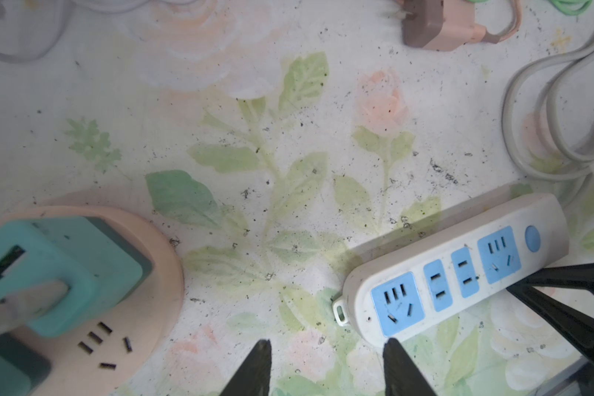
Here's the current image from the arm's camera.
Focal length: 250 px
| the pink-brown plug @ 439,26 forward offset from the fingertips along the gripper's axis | 15.8 centimeters. |
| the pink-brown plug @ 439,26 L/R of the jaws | Right. |
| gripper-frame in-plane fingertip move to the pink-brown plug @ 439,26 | Right by 8.0 centimeters and up by 12.1 centimeters. |
